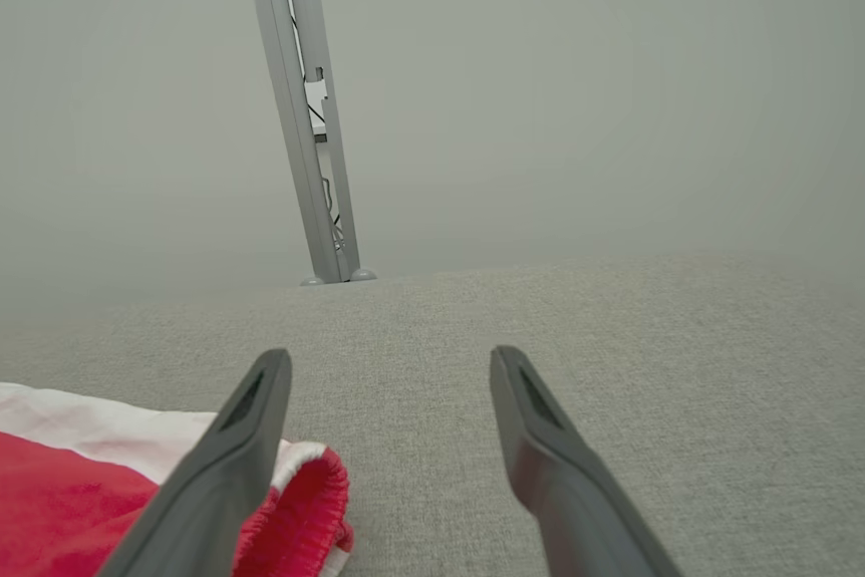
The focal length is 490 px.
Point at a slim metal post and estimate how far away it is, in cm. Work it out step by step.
Pixel: (304, 118)
Edges: (276, 103), (334, 93)
Span in pixels = √((334 − 276)² + (103 − 93)²) = 59 px
Physical span ≈ 7.1 cm
Depth = focal length × physical span ÷ span in pixels = 490 × 7.1 ÷ 59 = 59.0 cm
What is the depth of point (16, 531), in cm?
18.4
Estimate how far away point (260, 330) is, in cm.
33.2
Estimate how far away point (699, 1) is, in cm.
53.8
